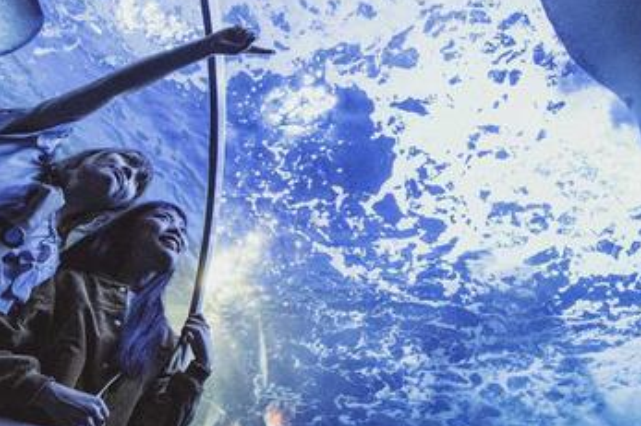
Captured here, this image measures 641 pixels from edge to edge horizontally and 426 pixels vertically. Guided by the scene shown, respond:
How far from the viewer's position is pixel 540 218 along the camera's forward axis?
741 cm

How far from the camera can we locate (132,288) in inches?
80.8

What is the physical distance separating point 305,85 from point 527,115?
2595 mm

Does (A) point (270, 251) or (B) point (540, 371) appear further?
(B) point (540, 371)

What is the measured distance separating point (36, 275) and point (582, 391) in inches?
574

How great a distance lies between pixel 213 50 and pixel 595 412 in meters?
15.9

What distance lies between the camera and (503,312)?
10077 millimetres

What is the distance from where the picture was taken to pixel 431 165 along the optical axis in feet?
22.2

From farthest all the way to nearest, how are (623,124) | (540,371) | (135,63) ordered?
(540,371) → (623,124) → (135,63)

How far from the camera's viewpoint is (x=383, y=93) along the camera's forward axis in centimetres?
606

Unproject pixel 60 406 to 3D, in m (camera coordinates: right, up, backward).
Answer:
(-0.69, -0.52, -1.43)

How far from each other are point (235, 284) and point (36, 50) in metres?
4.99

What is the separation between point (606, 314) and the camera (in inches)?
390

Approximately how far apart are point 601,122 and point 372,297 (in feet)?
17.8

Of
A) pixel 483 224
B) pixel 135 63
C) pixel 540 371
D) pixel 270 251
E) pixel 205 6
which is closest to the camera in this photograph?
pixel 135 63

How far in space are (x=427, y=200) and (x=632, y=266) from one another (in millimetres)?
3846

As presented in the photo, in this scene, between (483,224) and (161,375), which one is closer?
(161,375)

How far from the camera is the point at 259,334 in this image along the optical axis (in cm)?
1200

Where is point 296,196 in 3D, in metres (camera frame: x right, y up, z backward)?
(-0.35, 0.25, -7.85)

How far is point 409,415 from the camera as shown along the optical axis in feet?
50.2

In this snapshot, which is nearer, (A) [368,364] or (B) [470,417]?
(A) [368,364]

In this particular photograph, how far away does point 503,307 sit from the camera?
32.4ft

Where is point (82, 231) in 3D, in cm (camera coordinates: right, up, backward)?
(-105, -8, -236)
